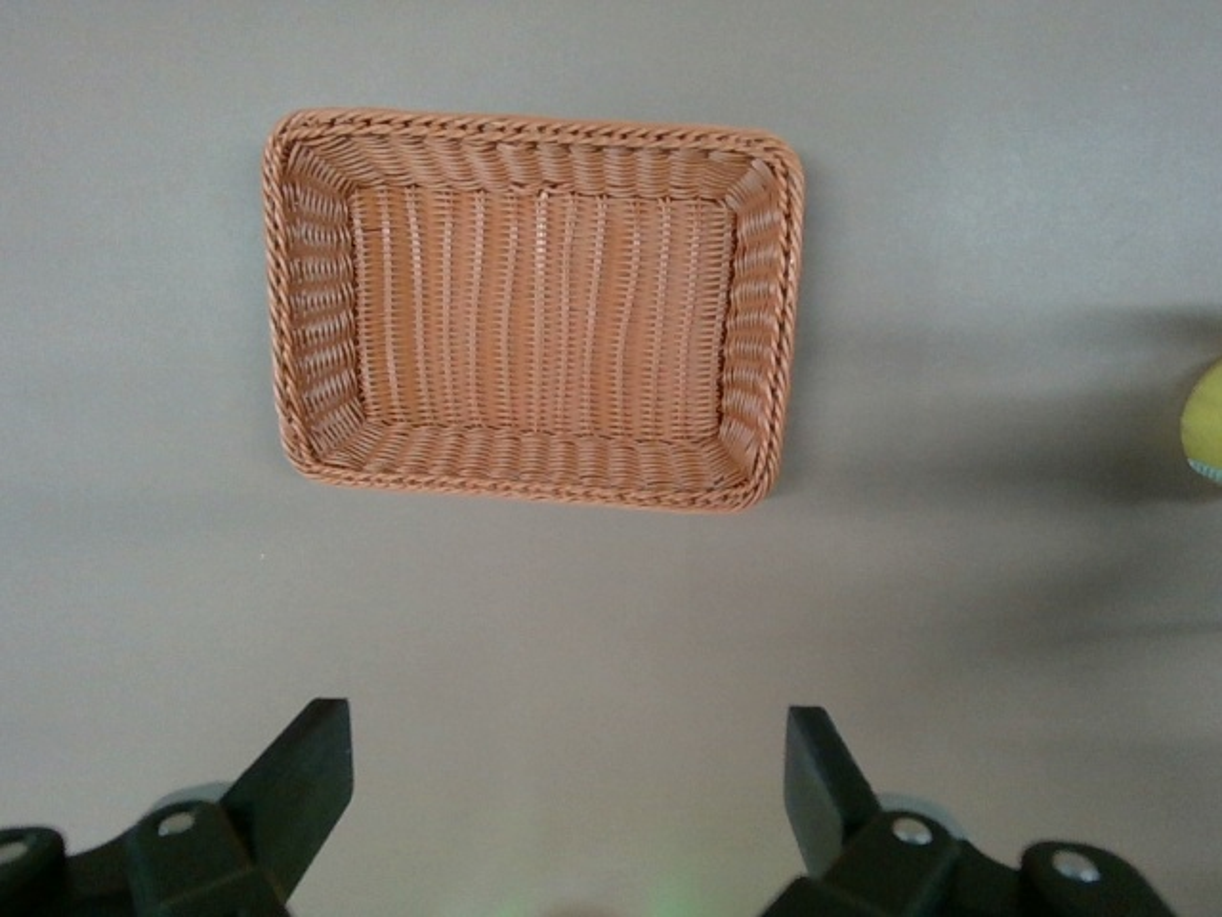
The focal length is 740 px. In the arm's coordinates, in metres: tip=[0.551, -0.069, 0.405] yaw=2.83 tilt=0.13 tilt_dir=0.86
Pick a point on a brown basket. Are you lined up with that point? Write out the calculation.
Brown basket: at (527, 306)
Going straight down, the gripper lands at: (630, 438)
Error right in the image ≈ -0.073 m
Error up in the image ≈ 0.098 m
Image right, in the arm's axes = (cos(yaw), sin(yaw)) = (cos(2.83), sin(2.83)) = (-0.952, 0.307)
Image up, in the arm's axes = (-sin(yaw), cos(yaw)) = (-0.307, -0.952)
Move = error right · image right + error up · image up = -0.073 · (-0.952, 0.307) + 0.098 · (-0.307, -0.952) = (0.039, -0.116) m
Target = tip + move = (0.551, -0.069) + (0.039, -0.116) = (0.590, -0.185) m
Length of the move = √(0.039² + (-0.116)²) = 0.122 m
Lined up (within 0.02 m)? 0.122 ≥ 0.02, so no
